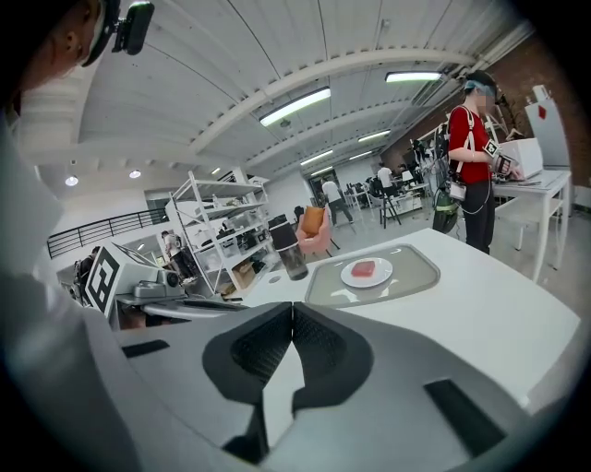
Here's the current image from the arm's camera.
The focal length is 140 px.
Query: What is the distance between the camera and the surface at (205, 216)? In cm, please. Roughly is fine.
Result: The surface at (205, 216) sits about 157 centimeters away.
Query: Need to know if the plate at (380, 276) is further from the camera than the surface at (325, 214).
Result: no
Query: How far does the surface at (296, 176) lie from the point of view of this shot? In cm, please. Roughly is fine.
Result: Depth: 516 centimeters.
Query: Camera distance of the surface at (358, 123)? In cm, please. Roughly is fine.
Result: About 338 centimeters.
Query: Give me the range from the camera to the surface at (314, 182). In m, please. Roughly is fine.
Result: Around 5.34 meters.
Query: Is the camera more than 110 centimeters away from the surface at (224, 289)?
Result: yes
